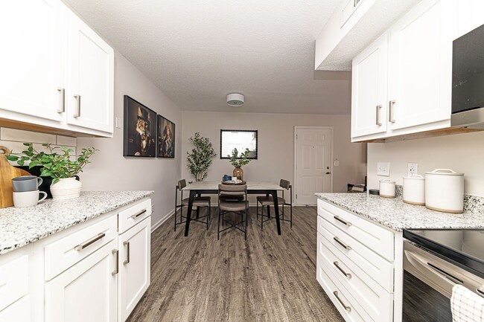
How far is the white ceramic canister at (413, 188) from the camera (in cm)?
132.6
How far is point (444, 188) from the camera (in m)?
1.118
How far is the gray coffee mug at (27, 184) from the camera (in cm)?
105.1
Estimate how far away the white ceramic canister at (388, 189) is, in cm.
158.6
